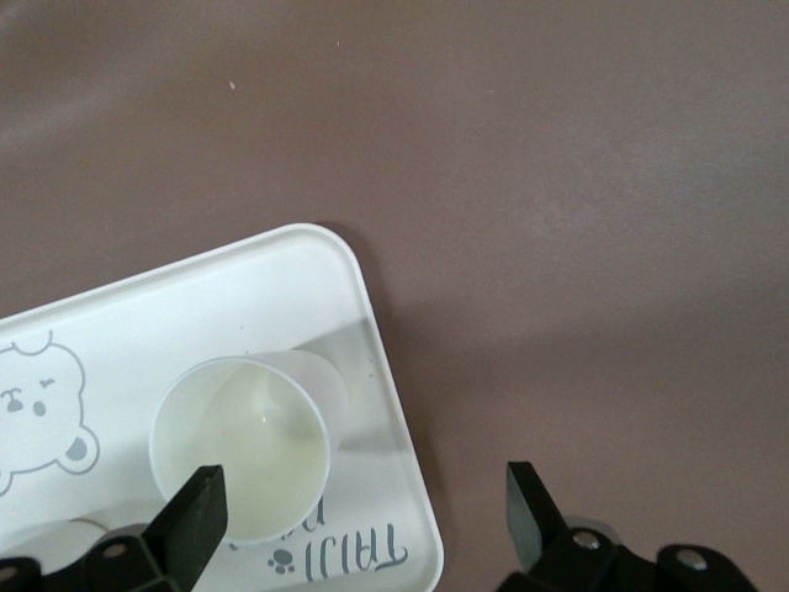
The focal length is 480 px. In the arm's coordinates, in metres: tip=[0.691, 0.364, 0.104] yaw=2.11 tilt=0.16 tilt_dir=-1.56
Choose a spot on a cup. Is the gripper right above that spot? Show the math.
Cup: at (261, 416)
Spot straight below the gripper: (401, 400)
Gap right in the image ≈ -0.082 m
Gap up in the image ≈ -0.010 m
Image right, in the arm's axes = (cos(yaw), sin(yaw)) = (cos(2.11), sin(2.11)) = (-0.513, 0.858)
Image up, in the arm's axes = (-sin(yaw), cos(yaw)) = (-0.858, -0.513)
Move = gap right * image right + gap up * image up = -0.082 * (-0.513, 0.858) + (-0.010) * (-0.858, -0.513) = (0.051, -0.065) m
Goal = tip + move = (0.691, 0.364) + (0.051, -0.065) = (0.742, 0.299) m
Distance to move = sqrt(0.051^2 + (-0.065)^2) = 0.083 m
Lined up (within 0.02 m)? 0.083 >= 0.02, so no
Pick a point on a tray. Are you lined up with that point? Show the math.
Tray: at (91, 360)
Spot straight below the gripper: (401, 400)
Gap right in the image ≈ -0.189 m
Gap up in the image ≈ 0.021 m
Image right, in the arm's axes = (cos(yaw), sin(yaw)) = (cos(2.11), sin(2.11)) = (-0.513, 0.858)
Image up, in the arm's axes = (-sin(yaw), cos(yaw)) = (-0.858, -0.513)
Move = gap right * image right + gap up * image up = -0.189 * (-0.513, 0.858) + 0.021 * (-0.858, -0.513) = (0.079, -0.173) m
Goal = tip + move = (0.691, 0.364) + (0.079, -0.173) = (0.770, 0.191) m
Distance to move = sqrt(0.079^2 + (-0.173)^2) = 0.190 m
Lined up (within 0.02 m)? 0.190 >= 0.02, so no
